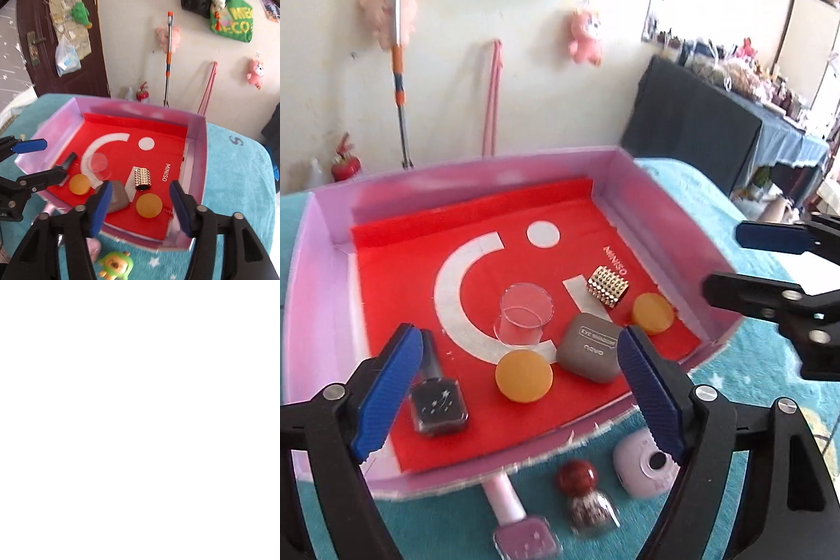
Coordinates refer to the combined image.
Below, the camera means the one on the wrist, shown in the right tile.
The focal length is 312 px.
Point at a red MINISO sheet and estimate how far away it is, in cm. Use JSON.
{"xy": [400, 252], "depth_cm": 26.8}
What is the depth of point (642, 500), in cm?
14.5
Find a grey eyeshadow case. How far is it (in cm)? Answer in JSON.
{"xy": [589, 354], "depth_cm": 20.3}
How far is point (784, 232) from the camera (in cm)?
14.4
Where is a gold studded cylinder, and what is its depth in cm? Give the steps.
Location: (608, 287)
Edge pixels: (597, 298), (617, 274)
Size in the image = sqrt((617 - 597)**2 + (298 - 274)**2) = 31 px
True size ~ 2.6 cm
Distance from the camera = focal length * true size / size in the image = 312 * 2.6 / 31 = 26.2 cm
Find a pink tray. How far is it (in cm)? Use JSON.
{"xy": [319, 227], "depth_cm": 22.7}
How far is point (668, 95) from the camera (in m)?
1.170
